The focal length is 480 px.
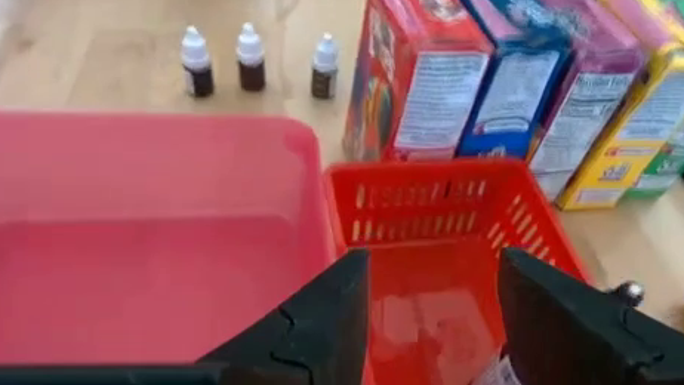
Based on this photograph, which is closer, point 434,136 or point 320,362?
point 320,362

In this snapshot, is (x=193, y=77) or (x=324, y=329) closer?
(x=324, y=329)

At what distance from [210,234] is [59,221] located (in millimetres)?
80

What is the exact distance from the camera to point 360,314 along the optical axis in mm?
87

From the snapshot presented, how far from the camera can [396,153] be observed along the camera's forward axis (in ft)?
0.82

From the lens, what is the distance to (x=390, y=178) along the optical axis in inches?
9.77

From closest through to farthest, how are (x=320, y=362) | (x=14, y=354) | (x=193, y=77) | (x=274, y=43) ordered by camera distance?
(x=320, y=362) → (x=14, y=354) → (x=193, y=77) → (x=274, y=43)

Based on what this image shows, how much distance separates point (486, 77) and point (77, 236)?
22.7cm

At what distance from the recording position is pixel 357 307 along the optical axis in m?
0.09

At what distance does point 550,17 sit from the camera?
0.23 meters

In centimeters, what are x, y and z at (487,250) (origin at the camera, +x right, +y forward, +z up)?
(8.8, 28.1, -3.5)

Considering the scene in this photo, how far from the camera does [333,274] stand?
0.09m

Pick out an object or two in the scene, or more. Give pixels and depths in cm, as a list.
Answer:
- small red basket (431, 236): 28.4 cm

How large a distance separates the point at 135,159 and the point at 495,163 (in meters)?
0.19

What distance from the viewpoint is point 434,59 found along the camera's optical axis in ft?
0.69

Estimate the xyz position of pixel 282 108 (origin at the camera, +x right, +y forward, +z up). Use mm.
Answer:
(-42, 351, 61)

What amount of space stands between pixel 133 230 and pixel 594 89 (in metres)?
0.26

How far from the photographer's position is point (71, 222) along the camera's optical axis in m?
0.27
